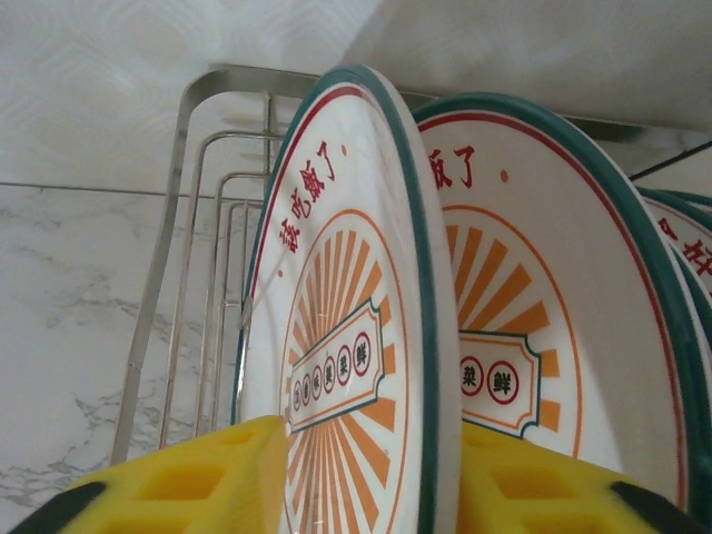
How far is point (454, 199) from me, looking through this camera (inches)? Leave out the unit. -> 6.1
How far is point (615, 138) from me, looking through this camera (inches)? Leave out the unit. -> 9.5
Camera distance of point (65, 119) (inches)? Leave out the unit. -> 8.5
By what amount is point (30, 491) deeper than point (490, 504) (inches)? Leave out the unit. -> 6.0
